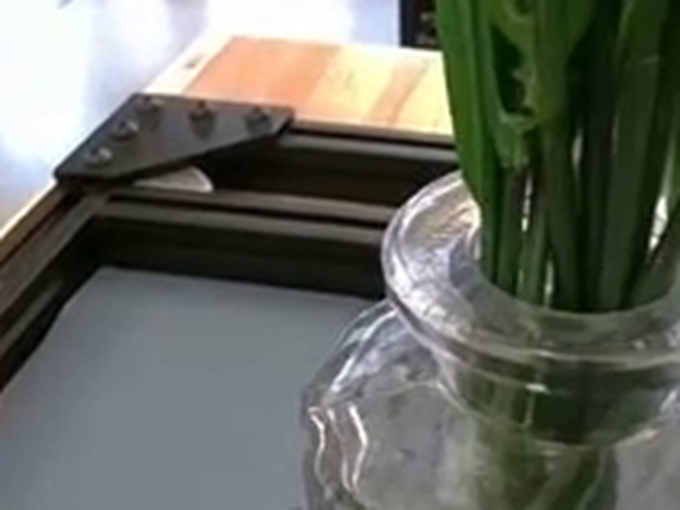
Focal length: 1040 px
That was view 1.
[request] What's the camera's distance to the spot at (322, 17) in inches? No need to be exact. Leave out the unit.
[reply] 111
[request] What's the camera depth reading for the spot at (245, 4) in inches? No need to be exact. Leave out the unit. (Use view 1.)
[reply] 115
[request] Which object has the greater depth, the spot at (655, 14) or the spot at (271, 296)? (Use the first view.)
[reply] spot at (271, 296)
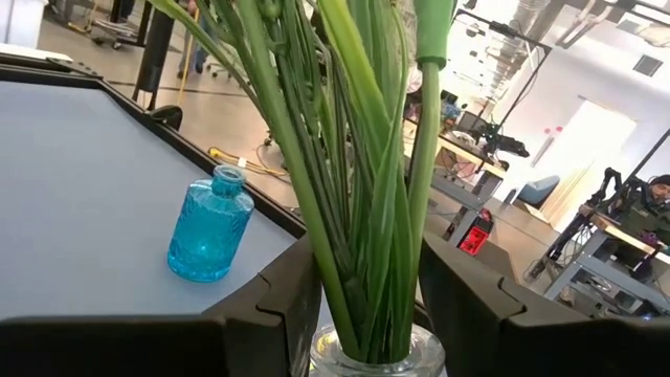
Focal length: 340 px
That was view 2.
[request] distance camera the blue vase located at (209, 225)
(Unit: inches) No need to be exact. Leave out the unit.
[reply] 12
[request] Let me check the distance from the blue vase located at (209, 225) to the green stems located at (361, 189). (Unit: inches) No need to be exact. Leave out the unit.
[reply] 10
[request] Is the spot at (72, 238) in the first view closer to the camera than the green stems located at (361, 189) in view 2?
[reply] No
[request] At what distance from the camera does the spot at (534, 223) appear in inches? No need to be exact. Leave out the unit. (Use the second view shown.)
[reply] 151
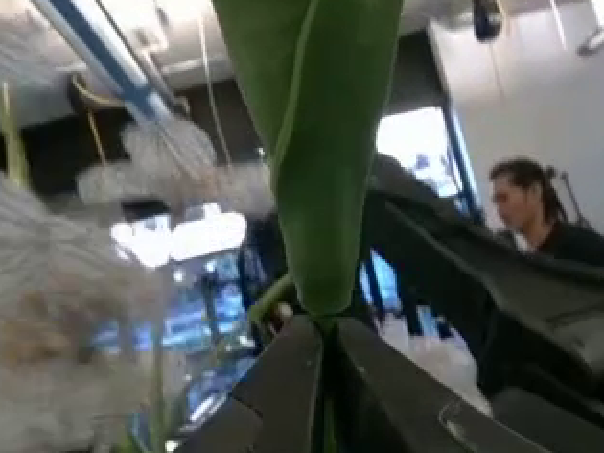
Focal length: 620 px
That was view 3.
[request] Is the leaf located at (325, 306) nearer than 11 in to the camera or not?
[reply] Yes
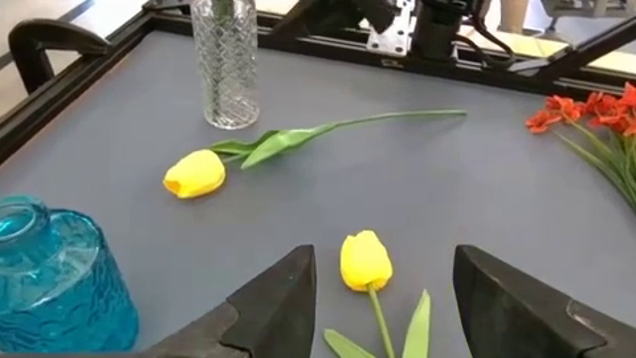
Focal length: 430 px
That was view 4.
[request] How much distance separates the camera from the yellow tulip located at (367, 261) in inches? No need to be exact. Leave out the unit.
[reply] 11
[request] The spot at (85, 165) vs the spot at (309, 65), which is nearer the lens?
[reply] spot at (85, 165)
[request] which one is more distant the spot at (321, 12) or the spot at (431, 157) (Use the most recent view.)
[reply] spot at (431, 157)
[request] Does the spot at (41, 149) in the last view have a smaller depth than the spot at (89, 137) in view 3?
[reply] Yes
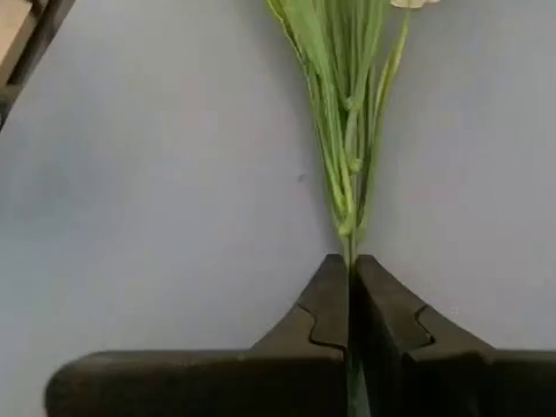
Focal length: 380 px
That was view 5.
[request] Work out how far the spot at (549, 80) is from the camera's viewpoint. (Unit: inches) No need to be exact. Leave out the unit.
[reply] 3
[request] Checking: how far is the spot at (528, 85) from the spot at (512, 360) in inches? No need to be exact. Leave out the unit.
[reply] 3
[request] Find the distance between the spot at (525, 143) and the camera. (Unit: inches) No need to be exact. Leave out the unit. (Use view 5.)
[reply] 3
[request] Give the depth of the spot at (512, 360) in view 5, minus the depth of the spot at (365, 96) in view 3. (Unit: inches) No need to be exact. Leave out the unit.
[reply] -3
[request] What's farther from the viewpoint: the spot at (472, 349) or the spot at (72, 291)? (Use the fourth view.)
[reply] spot at (72, 291)
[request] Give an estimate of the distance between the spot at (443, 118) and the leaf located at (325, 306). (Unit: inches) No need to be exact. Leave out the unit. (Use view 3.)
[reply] 199
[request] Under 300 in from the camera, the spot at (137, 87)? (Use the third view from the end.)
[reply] Yes
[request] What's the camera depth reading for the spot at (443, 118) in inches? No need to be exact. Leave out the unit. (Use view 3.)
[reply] 195
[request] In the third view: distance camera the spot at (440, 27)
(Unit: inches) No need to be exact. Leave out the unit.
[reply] 198
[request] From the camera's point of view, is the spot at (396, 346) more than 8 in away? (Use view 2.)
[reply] No
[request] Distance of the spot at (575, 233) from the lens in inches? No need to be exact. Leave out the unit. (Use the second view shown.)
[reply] 128
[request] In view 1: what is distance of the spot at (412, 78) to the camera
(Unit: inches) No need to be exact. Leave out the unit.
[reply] 18
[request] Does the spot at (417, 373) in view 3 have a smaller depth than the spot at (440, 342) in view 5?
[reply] No
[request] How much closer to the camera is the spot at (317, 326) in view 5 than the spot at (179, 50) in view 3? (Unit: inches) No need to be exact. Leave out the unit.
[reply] 172
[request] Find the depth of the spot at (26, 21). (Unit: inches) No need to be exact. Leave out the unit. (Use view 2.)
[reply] 91
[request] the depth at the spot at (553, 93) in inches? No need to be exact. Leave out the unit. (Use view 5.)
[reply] 3
